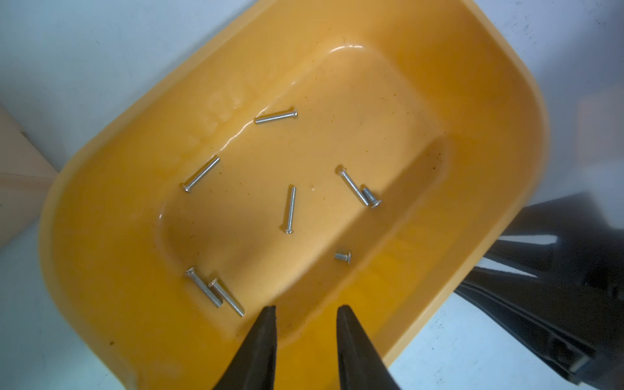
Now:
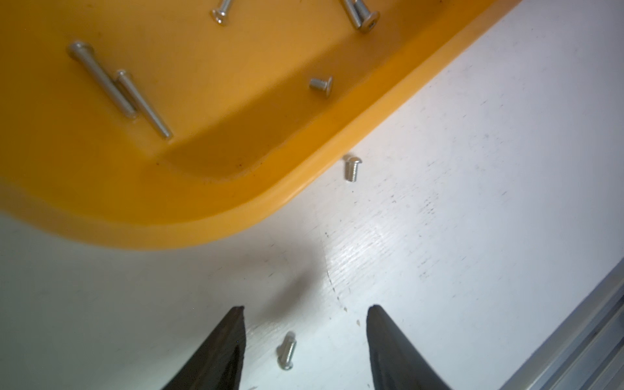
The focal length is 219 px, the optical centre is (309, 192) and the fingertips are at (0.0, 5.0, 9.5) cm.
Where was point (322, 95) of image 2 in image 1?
[345, 264]
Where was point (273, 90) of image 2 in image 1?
[311, 266]
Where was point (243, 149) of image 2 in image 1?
[293, 313]
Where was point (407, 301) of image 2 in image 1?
out of view
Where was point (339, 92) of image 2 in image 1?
[358, 258]
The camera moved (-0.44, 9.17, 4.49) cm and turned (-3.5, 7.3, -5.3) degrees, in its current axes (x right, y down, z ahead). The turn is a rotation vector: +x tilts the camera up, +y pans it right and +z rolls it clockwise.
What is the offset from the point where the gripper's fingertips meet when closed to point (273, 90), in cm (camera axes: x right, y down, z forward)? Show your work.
In image 1: (311, 266)
Lens distortion: small, but non-square pixels can throw off triangulation
Depth ≈ 11.9 cm
Right of the camera ≈ -2.0 cm
Down from the camera ≈ -5.2 cm
Offset = (right, down, depth) - fingertips = (-2.0, -5.2, 11.9) - (0.0, 5.0, 9.5) = (-2.0, -10.2, 2.4) cm
Between the fingers? no
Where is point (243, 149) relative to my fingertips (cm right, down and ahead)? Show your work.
In image 1: (293, 313)
Lens distortion: small
With the camera's turn undone = (293, 313) rotated by (3.5, -7.3, 5.3) degrees = (255, 295)
Shift in y = 295 - 149 = 146 px
Pixels from centre = 295 - 192 = 103 px
Depth = (focal length * move down - pixels from centre * move ahead) / shift = (219 * 9.17 - 103 * 4.49) / 146 = (2008.23 - 462.47) / 146 = 1545.76 / 146 = 10.6 cm
Right of the camera ≈ -3.2 cm
Down from the camera ≈ -1.9 cm
Offset = (right, down, depth) - fingertips = (-3.2, -1.9, 10.6) - (0.0, 5.0, 9.5) = (-3.2, -6.9, 1.1) cm
Between the fingers? no
